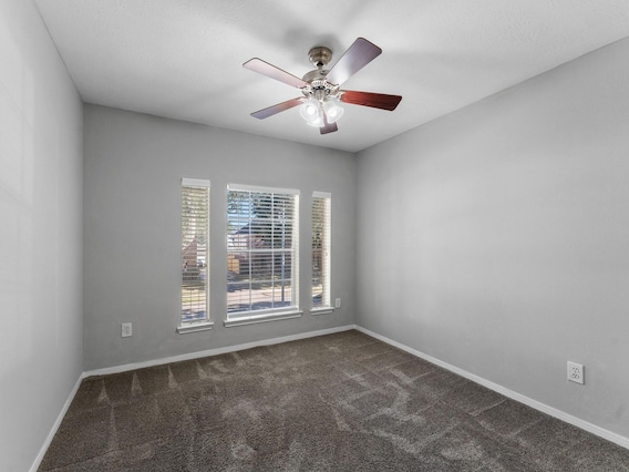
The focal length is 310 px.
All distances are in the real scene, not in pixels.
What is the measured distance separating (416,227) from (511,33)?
197 cm

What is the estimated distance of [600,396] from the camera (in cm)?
215

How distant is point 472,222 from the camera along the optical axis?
2996 mm

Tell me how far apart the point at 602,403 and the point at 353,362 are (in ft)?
6.35

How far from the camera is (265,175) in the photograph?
12.5 feet

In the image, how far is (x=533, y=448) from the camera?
2015mm

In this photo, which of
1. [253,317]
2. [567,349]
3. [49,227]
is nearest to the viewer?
[49,227]

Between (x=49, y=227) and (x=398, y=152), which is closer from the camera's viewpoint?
(x=49, y=227)

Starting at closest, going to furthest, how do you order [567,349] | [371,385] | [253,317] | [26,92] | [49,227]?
1. [26,92]
2. [49,227]
3. [567,349]
4. [371,385]
5. [253,317]

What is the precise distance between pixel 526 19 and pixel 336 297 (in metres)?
3.41

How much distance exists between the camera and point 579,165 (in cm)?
227

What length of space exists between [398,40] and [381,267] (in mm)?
2666

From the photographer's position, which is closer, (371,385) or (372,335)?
(371,385)

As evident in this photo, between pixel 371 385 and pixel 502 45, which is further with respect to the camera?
pixel 371 385

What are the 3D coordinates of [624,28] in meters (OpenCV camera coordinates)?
(1.91, -1.29, 1.97)

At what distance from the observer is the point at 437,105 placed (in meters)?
3.03

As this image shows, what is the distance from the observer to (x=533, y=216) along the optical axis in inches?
99.6

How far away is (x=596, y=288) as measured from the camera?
7.16 ft

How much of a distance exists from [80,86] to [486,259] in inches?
153

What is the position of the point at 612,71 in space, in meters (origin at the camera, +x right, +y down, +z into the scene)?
(1.98, -1.09, 2.11)

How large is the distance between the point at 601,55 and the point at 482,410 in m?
2.67

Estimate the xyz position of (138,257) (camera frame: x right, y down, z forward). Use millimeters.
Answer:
(-1792, 221, 3084)

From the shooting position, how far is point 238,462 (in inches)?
71.5
